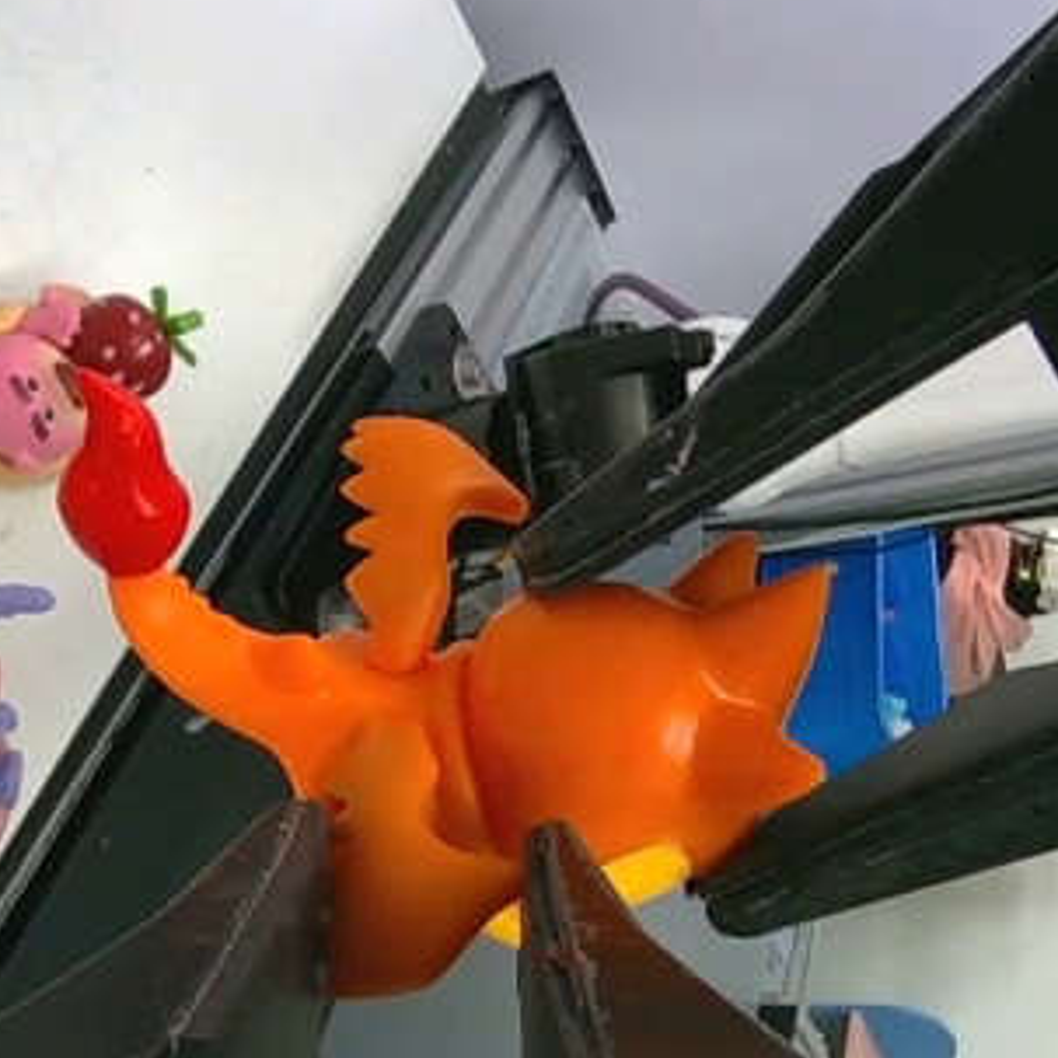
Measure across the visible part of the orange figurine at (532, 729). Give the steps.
Real span ~ 7.4 cm
Opposite edges: (157, 677), (821, 770)
Span in pixels = sqrt((821 - 157)**2 + (770 - 677)**2) = 670 px
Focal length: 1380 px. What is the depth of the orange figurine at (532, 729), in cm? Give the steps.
Depth = focal length * real span / span in pixels = 1380 * 7.4 / 670 = 15.2 cm
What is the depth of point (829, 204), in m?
0.749
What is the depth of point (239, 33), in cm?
53.0
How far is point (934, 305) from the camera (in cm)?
12.6
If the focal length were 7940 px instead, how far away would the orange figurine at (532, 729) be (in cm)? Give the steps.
Depth = focal length * real span / span in pixels = 7940 * 7.4 / 670 = 87.7 cm
